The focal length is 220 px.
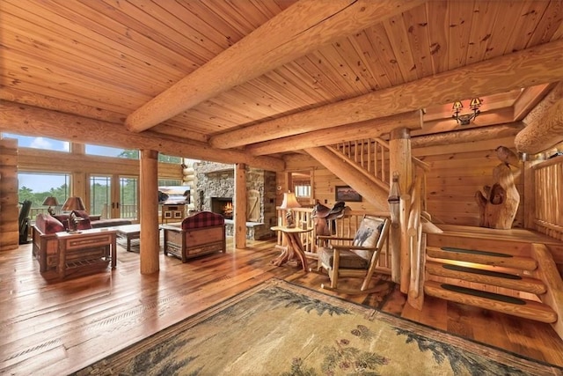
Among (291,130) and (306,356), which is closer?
(306,356)

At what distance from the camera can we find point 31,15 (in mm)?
1458

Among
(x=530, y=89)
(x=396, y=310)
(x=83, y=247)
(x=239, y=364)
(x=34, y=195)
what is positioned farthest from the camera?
(x=34, y=195)

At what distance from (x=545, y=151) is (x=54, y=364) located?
6055 millimetres

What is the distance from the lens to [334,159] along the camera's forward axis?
429 cm

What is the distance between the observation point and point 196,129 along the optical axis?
4.01 m

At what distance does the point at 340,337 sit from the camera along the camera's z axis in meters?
2.09

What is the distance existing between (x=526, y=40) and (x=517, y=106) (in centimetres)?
260

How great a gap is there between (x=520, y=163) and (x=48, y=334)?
6355 millimetres

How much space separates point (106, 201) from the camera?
855cm

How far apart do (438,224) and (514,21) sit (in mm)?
2975

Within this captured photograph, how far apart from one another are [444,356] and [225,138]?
4.17 m

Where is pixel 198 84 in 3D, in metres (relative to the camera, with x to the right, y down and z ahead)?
(-0.76, -0.95, 2.04)

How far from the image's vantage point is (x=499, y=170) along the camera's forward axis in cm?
317

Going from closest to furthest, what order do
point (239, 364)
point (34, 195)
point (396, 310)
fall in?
point (239, 364)
point (396, 310)
point (34, 195)

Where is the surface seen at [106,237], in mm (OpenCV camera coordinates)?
(-3171, 895, 4062)

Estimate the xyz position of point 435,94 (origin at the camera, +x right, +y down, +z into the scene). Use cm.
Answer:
(152, -92, 221)

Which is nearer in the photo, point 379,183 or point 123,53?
point 123,53

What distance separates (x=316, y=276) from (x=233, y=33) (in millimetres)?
3408

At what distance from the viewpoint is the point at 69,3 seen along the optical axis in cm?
137

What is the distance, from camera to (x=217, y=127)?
392cm

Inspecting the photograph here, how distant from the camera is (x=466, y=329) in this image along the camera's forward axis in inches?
87.1
